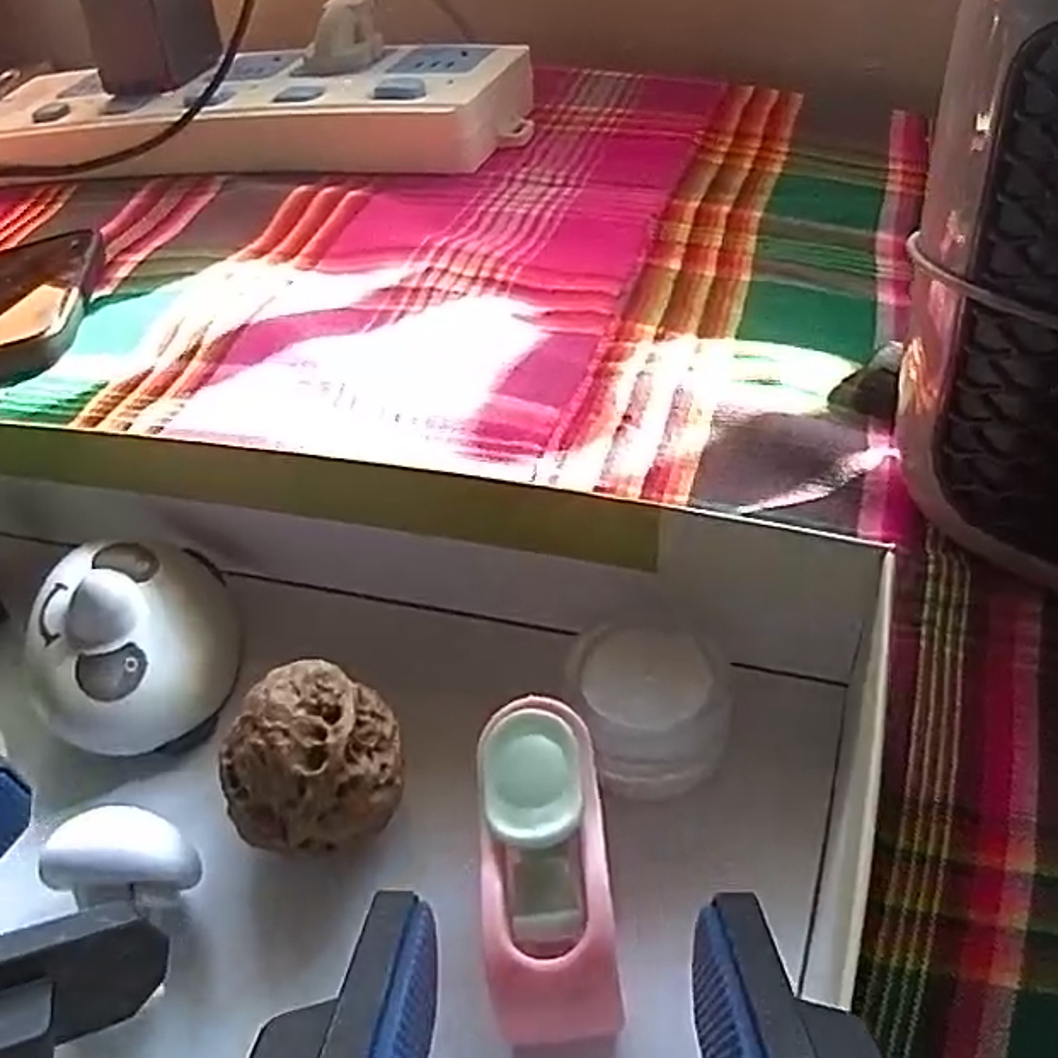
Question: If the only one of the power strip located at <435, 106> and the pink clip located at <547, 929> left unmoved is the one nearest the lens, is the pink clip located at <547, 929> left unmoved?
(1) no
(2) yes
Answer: (2)

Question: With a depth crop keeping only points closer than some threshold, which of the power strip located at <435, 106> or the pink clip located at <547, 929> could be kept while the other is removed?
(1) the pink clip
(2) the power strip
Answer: (1)

